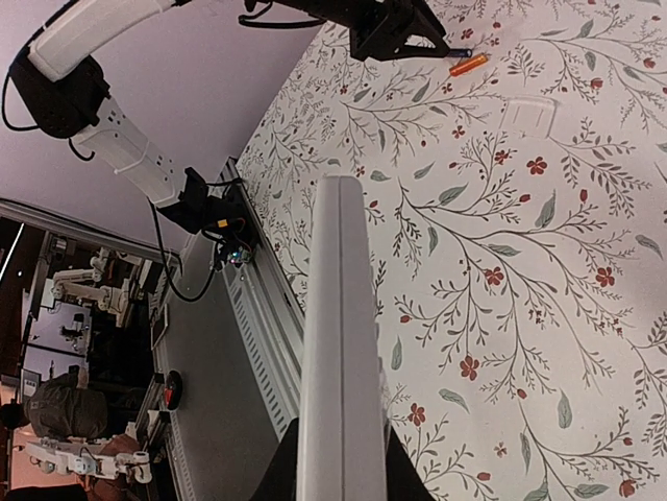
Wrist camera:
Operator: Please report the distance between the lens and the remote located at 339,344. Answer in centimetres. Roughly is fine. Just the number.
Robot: 7
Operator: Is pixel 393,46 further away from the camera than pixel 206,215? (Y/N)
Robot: N
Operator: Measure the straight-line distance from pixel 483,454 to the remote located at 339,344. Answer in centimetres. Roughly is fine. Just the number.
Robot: 23
